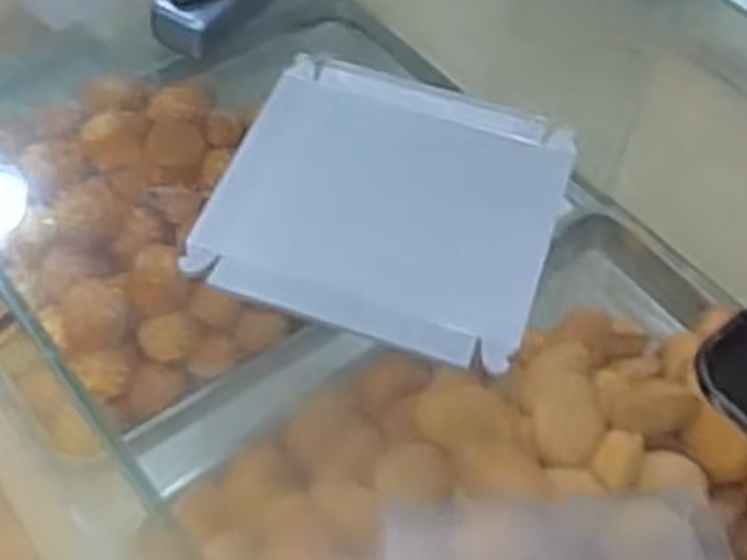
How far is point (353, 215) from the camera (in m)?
0.744
